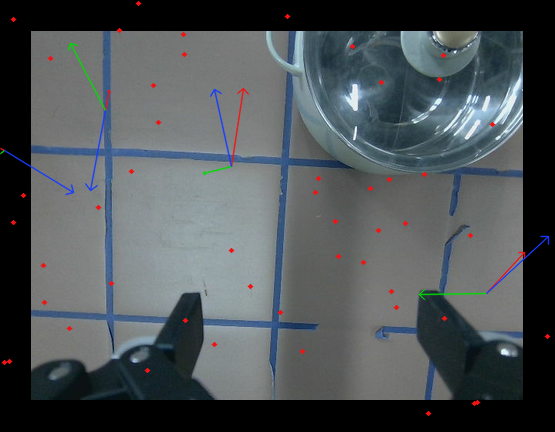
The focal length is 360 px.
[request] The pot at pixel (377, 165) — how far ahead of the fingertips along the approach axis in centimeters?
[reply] 22.4 cm.
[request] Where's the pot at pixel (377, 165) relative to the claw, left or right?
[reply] Right.
